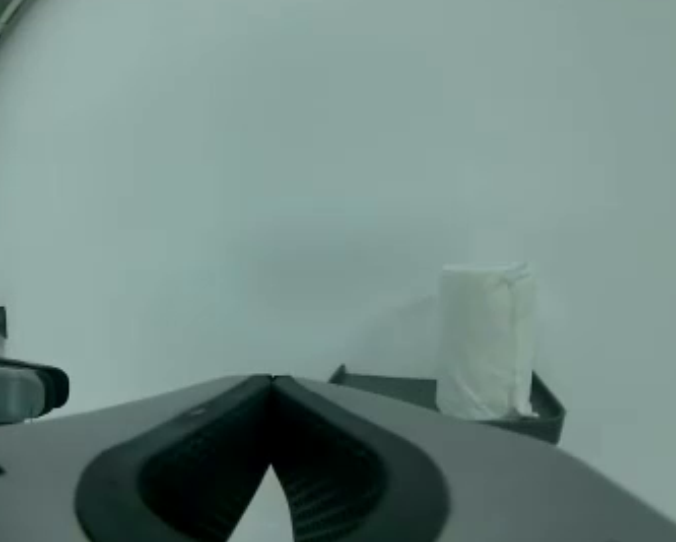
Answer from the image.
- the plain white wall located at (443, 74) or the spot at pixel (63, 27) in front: plain white wall located at (443, 74)
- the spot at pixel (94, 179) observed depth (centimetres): 42.9
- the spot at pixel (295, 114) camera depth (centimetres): 31.6
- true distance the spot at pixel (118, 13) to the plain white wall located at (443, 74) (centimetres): 72.7
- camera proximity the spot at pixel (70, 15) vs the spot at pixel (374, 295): spot at pixel (374, 295)
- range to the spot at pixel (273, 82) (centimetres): 32.3
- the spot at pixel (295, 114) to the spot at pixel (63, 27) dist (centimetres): 99.1
